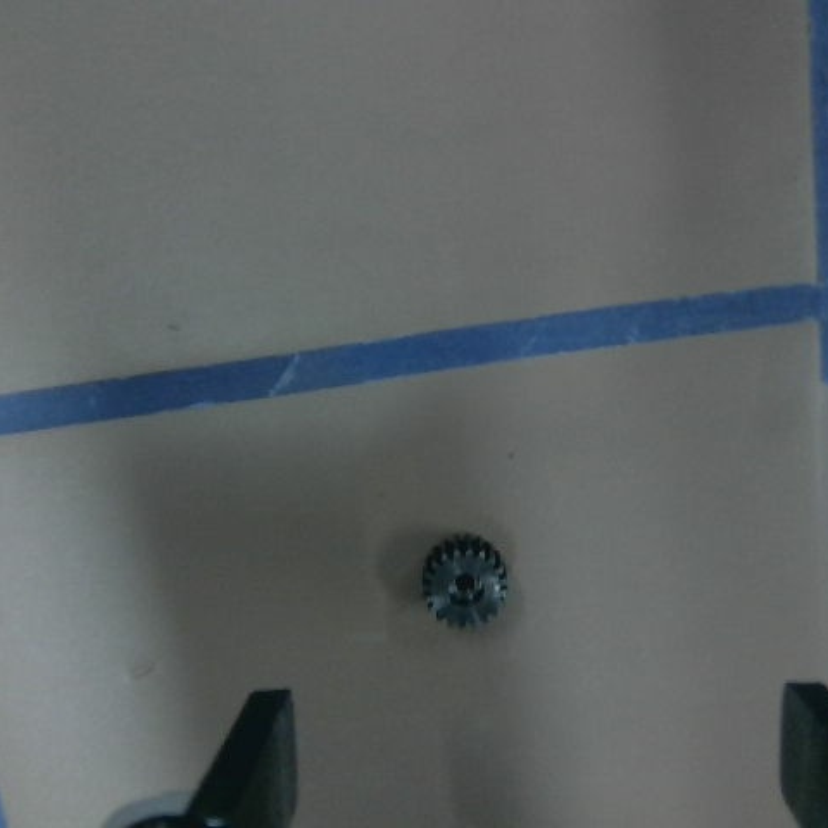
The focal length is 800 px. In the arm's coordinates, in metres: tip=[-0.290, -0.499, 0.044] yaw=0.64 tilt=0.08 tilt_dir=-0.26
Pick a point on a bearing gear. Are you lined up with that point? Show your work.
Bearing gear: pixel (463, 568)
Going straight down, the gripper lands at: (507, 597)
Gap right in the picture ≈ -0.012 m
Gap up in the picture ≈ 0.011 m
Picture right, in the arm's axes = (cos(yaw), sin(yaw)) = (cos(0.64), sin(0.64)) = (0.802, 0.597)
Picture up, in the arm's axes = (-sin(yaw), cos(yaw)) = (-0.597, 0.802)
Move = gap right × picture right + gap up × picture up = -0.012 × (0.802, 0.597) + 0.011 × (-0.597, 0.802) = (-0.016, 0.002) m
Target = tip + move = (-0.290, -0.499) + (-0.016, 0.002) = (-0.306, -0.497) m
Distance to move = √((-0.016)² + 0.002²) = 0.016 m
Lined up (within 0.02 m)? 0.016 < 0.02, so yes
